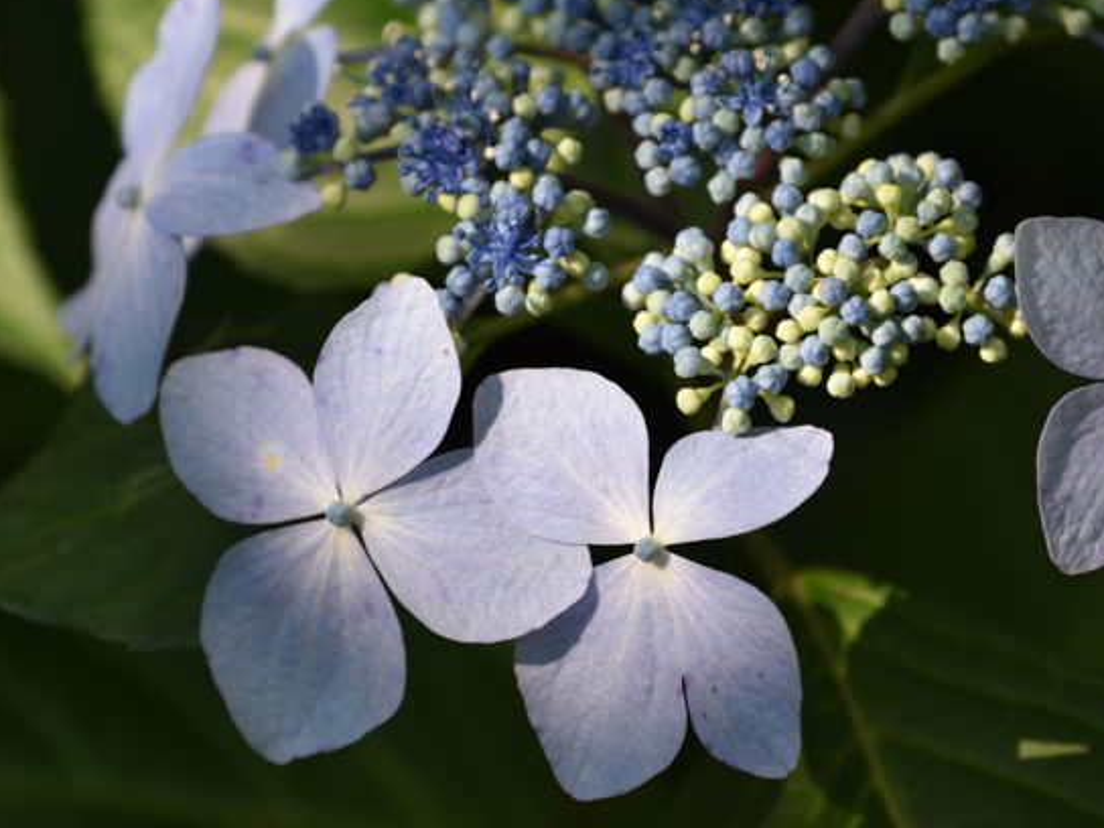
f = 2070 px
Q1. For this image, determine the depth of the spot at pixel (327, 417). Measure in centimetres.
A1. Looks like 14.9 centimetres.

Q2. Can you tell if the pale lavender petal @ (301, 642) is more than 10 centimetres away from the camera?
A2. yep

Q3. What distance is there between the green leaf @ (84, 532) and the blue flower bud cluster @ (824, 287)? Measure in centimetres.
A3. roughly 5.8 centimetres

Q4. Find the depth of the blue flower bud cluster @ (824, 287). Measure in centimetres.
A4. 14.6 centimetres, roughly.

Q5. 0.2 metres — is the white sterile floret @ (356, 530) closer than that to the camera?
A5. yep

